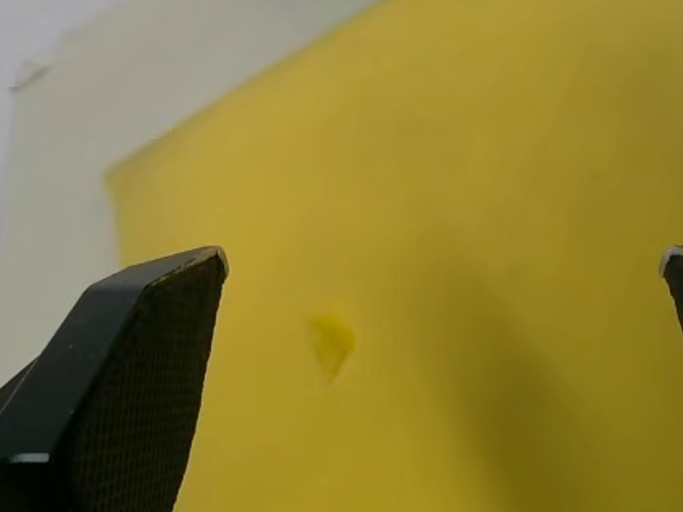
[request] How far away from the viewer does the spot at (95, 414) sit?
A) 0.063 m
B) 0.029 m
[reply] A) 0.063 m
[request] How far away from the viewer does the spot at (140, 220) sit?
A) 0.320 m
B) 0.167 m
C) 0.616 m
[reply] A) 0.320 m
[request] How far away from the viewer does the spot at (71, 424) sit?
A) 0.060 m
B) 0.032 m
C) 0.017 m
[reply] A) 0.060 m
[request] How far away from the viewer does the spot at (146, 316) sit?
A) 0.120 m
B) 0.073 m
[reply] B) 0.073 m
